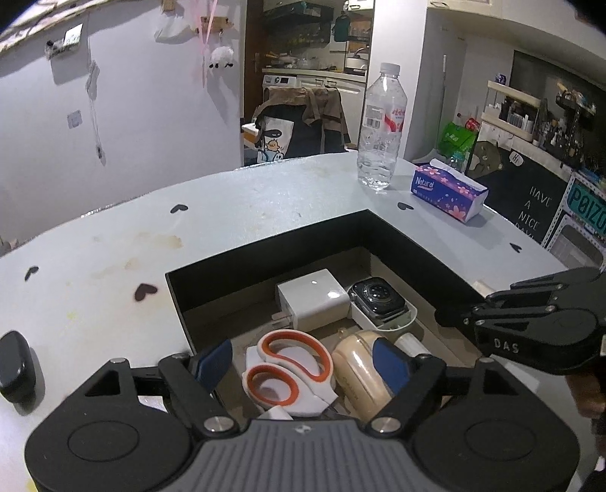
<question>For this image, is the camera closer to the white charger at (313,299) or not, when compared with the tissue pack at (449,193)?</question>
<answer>yes</answer>
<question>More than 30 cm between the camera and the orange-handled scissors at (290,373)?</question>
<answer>no</answer>
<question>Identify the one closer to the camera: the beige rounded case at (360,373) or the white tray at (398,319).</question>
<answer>Closer: the beige rounded case</answer>
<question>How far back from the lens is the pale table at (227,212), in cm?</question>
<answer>37.9 cm or so.</answer>
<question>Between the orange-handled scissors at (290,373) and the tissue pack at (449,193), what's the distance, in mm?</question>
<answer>Approximately 388 mm.</answer>
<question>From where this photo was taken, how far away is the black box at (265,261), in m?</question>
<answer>Looks like 0.234 m.</answer>
